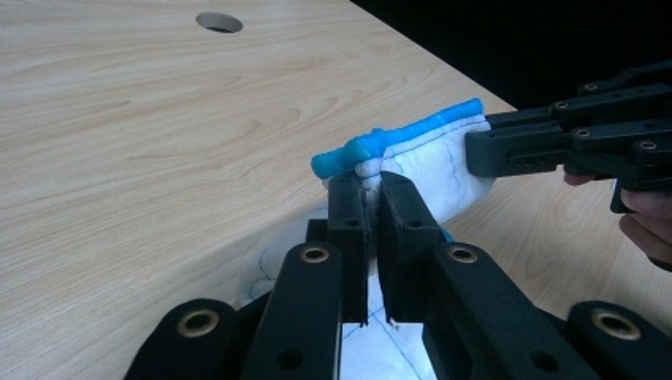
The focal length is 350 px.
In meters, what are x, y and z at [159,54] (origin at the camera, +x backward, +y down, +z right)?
(-0.308, -0.123, -0.159)

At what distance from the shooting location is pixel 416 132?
0.142 m

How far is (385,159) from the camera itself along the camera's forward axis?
0.118 metres

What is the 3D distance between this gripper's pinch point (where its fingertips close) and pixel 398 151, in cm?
2.9

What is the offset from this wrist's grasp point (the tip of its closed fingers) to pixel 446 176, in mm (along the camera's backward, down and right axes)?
(-44, -14, 41)

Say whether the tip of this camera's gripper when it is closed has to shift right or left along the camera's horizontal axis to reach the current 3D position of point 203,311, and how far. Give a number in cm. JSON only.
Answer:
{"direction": "left", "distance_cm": 3.3}

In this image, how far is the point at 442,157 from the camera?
0.155 meters

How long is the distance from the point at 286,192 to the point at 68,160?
5.23 inches

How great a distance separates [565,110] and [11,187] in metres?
0.293

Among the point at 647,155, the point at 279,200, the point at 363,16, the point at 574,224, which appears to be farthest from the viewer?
the point at 363,16

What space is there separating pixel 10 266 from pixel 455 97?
1.355 feet

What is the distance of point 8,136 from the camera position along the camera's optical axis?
208 millimetres

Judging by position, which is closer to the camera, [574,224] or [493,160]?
[493,160]

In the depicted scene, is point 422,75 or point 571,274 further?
point 422,75

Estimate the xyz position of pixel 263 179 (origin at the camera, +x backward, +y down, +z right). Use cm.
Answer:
(-23.9, -0.7, -5.0)

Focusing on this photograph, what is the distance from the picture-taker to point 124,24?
1.073 feet

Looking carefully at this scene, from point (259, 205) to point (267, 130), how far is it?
0.078 m

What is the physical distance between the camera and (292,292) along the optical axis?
0.200 ft

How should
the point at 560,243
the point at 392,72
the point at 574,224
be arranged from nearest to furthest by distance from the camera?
the point at 560,243, the point at 574,224, the point at 392,72

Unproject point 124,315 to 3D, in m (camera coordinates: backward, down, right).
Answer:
(-0.159, 0.058, -0.098)

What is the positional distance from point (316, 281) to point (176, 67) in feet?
0.990

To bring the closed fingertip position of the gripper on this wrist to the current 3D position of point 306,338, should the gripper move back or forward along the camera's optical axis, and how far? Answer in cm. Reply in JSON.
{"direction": "back", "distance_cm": 6.2}

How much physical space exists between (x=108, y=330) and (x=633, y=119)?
265mm

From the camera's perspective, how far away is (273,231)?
212mm

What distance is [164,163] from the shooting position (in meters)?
0.226

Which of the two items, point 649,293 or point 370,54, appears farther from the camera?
point 370,54

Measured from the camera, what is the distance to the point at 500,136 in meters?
0.158
